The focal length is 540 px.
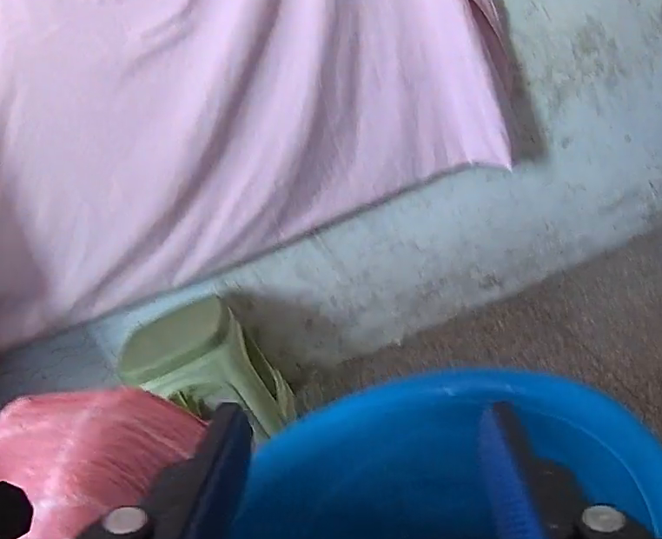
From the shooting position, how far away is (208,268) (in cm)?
109.1

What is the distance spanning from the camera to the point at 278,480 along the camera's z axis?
0.318m

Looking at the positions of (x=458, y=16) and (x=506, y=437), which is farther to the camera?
(x=458, y=16)

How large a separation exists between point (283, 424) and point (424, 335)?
41.2cm

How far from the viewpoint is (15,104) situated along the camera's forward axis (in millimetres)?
922

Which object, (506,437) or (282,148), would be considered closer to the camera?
(506,437)

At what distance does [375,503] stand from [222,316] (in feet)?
2.214

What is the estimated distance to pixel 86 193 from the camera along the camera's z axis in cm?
99.8

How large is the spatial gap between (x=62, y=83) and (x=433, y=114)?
2.466 feet

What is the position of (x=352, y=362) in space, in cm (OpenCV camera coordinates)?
(4.9, 21.5, 123.3)

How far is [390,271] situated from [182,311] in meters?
0.459

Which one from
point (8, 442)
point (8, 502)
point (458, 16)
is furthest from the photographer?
point (458, 16)

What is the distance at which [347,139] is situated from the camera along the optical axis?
103.7 cm

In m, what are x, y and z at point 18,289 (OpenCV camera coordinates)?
(-0.697, 0.039, 1.044)

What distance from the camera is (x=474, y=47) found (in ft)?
3.021

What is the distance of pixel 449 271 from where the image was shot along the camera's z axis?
1.201m

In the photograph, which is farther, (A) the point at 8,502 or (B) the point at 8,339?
(B) the point at 8,339

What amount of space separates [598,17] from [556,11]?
11.5 cm

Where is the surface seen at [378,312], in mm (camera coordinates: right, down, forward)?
(108, 98, 1216)

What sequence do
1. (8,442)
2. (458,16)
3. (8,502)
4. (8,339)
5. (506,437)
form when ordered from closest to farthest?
(506,437) < (8,502) < (8,442) < (458,16) < (8,339)

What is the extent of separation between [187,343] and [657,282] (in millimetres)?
997

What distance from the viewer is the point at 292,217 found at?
3.538 ft

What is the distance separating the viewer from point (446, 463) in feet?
1.087
